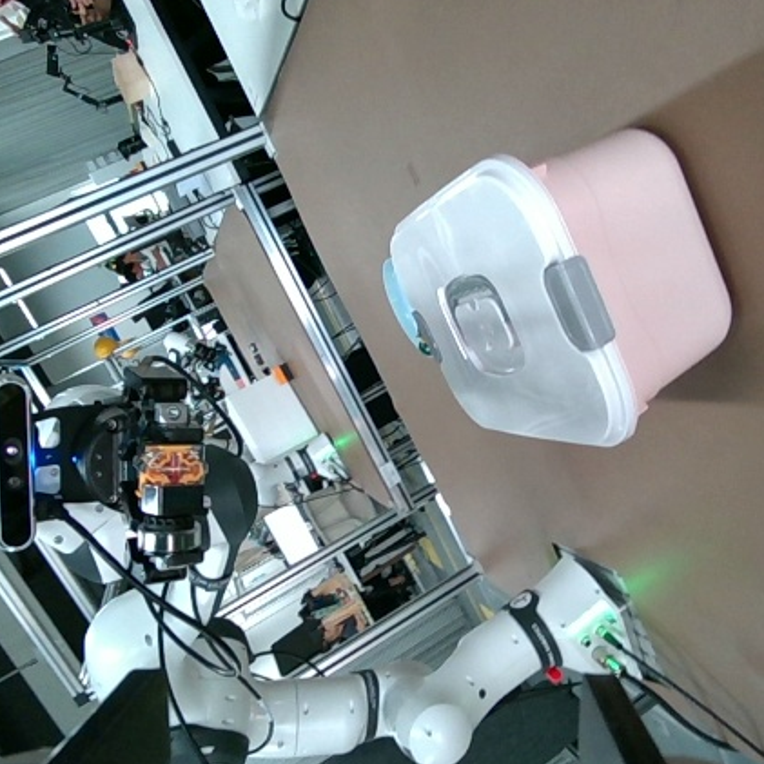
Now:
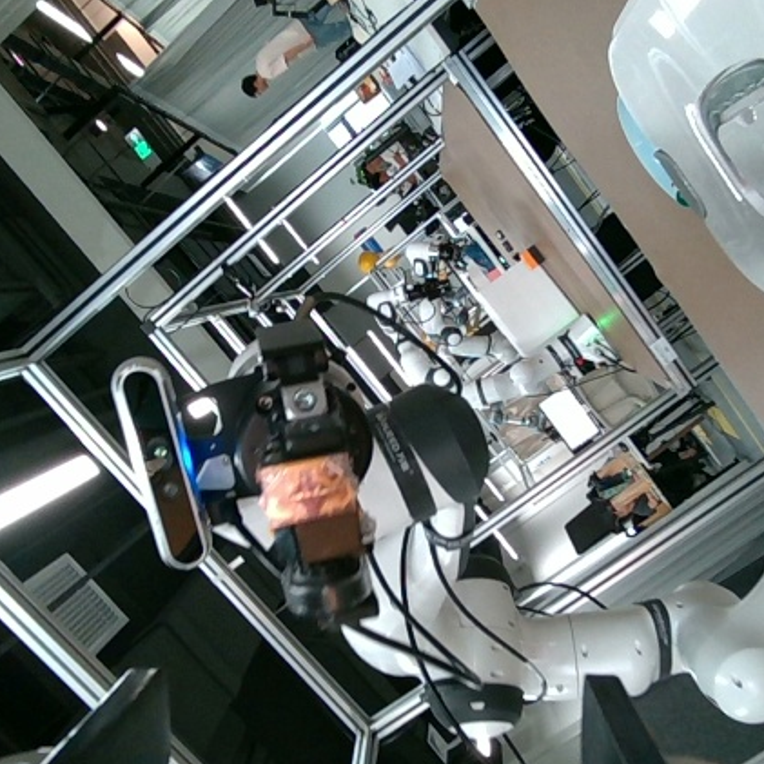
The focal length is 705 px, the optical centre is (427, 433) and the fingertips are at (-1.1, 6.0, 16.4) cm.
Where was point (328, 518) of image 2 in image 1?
[183, 486]
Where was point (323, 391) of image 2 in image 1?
[185, 409]
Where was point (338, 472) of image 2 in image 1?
[195, 457]
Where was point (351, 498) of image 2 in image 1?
[201, 476]
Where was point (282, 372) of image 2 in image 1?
[155, 394]
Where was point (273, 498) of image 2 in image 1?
[148, 467]
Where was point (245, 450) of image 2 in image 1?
[89, 458]
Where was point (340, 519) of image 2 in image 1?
[190, 489]
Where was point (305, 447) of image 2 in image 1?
[177, 438]
